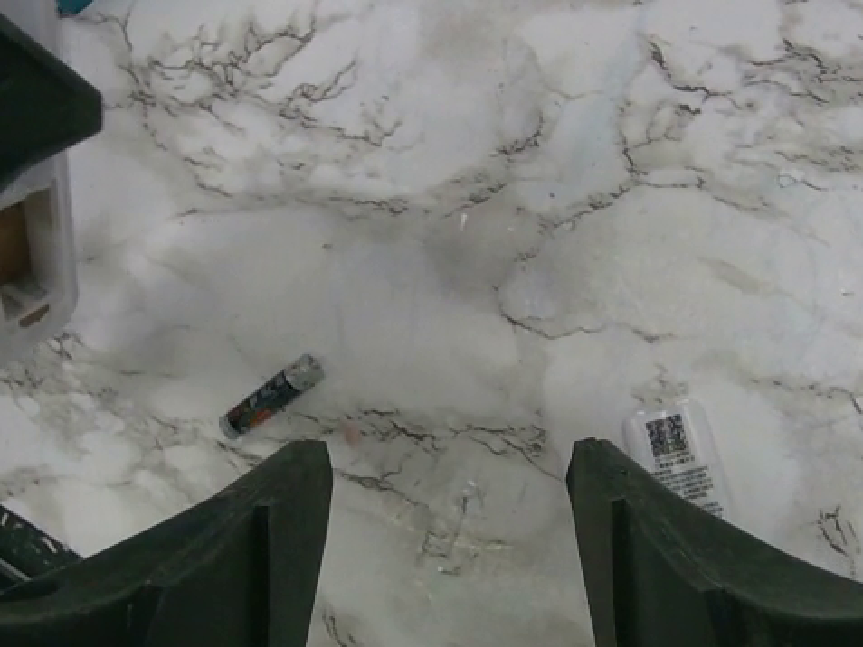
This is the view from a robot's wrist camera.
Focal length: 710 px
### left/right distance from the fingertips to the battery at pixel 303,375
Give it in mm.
56 millimetres left

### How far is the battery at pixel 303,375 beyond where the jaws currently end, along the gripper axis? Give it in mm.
79 millimetres

